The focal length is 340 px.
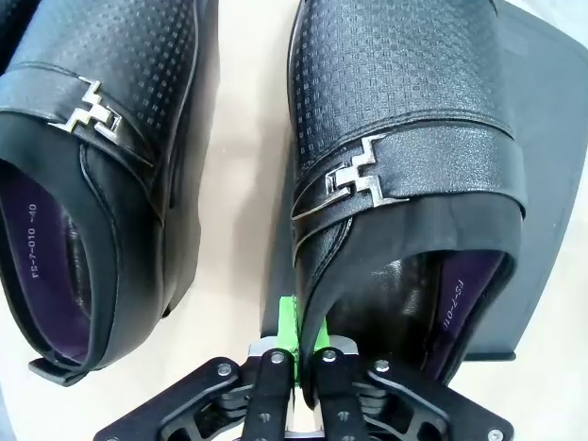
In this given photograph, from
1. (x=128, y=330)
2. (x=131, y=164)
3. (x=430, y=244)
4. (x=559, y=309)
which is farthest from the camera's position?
(x=559, y=309)

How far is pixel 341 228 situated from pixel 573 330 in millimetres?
401

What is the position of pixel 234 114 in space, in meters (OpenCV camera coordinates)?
(-0.049, -0.087, 0.270)

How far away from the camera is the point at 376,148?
0.316 ft

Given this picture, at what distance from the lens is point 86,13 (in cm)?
11.0

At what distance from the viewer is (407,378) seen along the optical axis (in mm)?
94

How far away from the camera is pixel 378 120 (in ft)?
0.322

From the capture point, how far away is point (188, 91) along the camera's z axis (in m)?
0.164

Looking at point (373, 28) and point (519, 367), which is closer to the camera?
point (373, 28)

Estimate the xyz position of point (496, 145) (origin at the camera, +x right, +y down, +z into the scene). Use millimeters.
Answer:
(62, -23, 90)

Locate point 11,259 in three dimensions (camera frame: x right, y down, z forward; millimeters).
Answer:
(-139, 19, 126)

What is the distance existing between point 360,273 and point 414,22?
0.087 m

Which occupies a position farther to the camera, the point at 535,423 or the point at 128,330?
the point at 535,423

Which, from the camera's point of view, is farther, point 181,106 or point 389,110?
point 181,106

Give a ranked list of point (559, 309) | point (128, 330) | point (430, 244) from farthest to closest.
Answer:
point (559, 309), point (128, 330), point (430, 244)

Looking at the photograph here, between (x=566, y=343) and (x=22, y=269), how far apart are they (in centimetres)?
50.9

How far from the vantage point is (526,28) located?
6.14 inches

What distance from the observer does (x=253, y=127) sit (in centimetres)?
27.1

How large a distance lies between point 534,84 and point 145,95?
223 millimetres

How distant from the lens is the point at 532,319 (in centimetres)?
29.1

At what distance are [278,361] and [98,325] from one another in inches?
3.16

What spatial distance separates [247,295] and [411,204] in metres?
0.211

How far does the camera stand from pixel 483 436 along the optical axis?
67 mm
